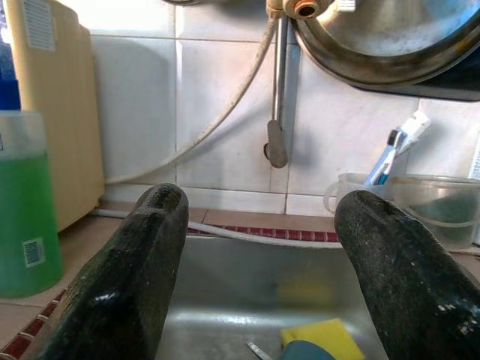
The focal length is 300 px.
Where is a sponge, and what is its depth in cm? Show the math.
Location: (319, 334)
Edges: (282, 339), (352, 339)
Apparent span = 352 - 282 = 70 px
Actual span ≈ 10.2 cm
Depth = focal length * actual span / apparent span = 300 * 10.2 / 70 = 43.7 cm
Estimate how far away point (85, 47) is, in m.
0.429
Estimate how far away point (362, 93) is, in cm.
47.7
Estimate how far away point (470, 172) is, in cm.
44.9
